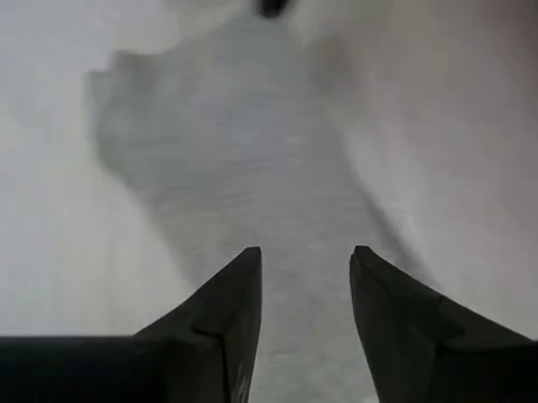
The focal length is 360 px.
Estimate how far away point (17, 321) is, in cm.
19.0
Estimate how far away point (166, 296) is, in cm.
19.8
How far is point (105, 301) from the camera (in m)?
0.195
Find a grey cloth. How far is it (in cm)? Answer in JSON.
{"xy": [219, 140], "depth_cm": 23.0}
